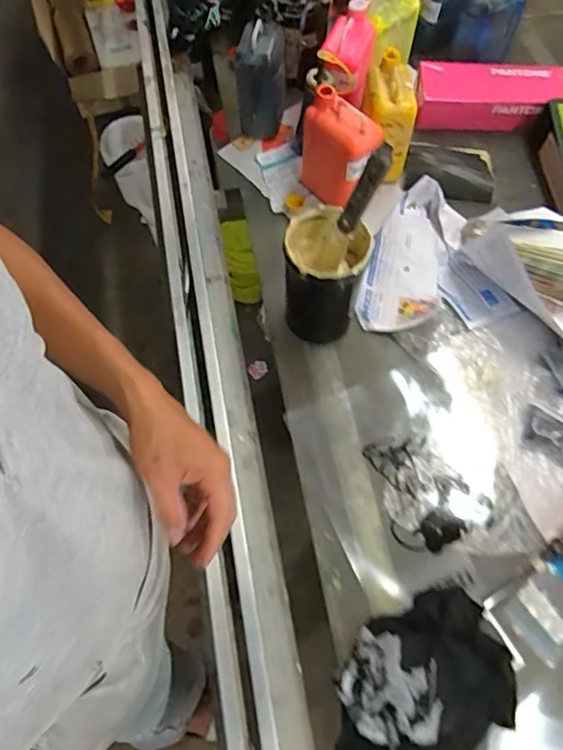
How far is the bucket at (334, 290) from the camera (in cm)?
70.0
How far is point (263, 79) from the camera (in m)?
0.81
